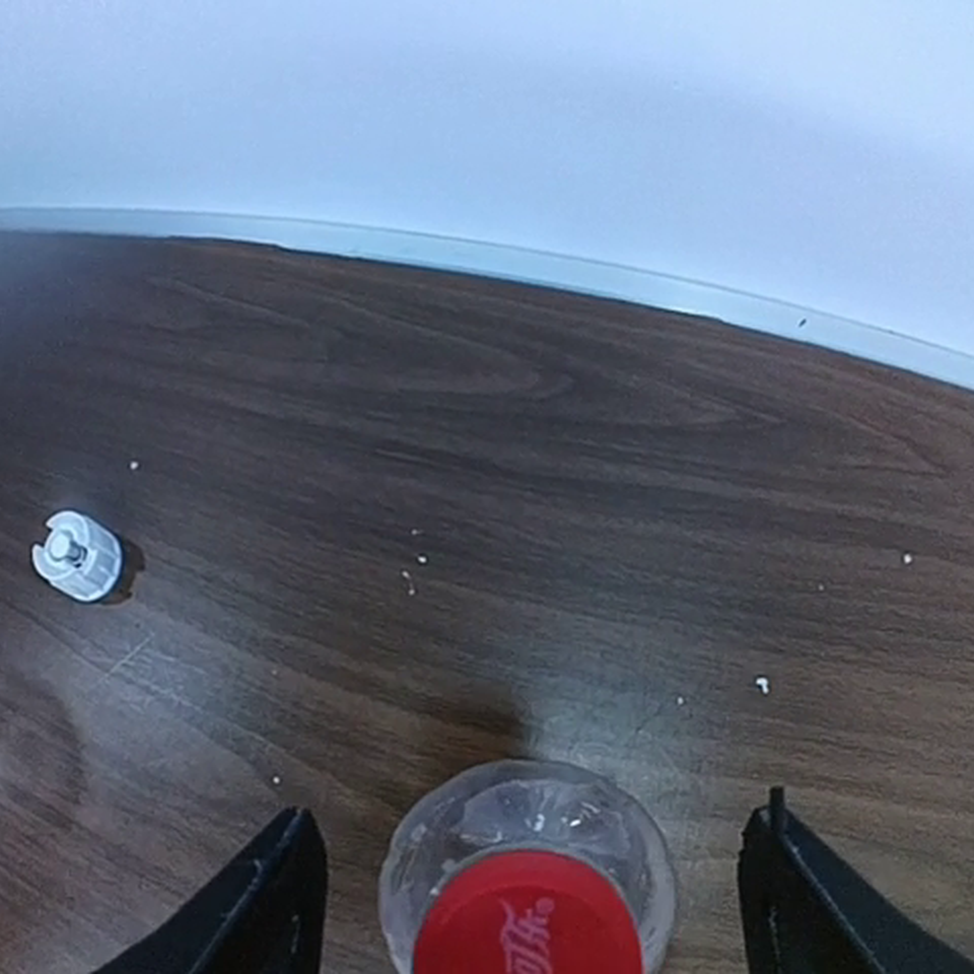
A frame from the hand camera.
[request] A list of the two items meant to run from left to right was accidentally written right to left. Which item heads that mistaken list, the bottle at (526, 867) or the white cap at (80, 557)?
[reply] the bottle
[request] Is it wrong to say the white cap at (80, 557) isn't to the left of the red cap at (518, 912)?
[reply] yes
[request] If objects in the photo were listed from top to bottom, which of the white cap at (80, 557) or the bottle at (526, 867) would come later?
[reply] the bottle
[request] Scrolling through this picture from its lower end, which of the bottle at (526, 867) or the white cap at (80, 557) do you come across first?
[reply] the bottle
